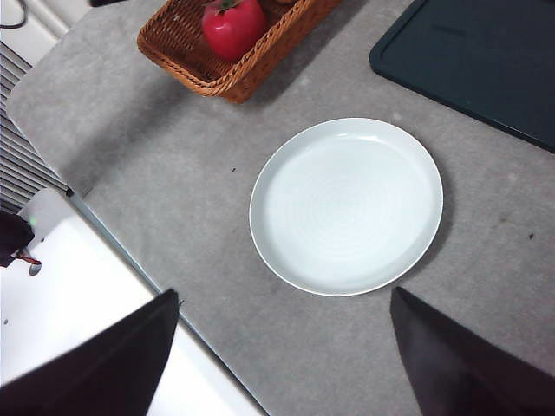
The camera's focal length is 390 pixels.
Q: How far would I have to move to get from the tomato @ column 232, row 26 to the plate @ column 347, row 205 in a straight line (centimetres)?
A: 24.7 cm.
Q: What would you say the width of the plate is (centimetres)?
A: 18.4 cm.
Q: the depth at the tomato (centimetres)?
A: 44.8 cm.
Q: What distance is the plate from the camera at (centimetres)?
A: 38.2 cm.
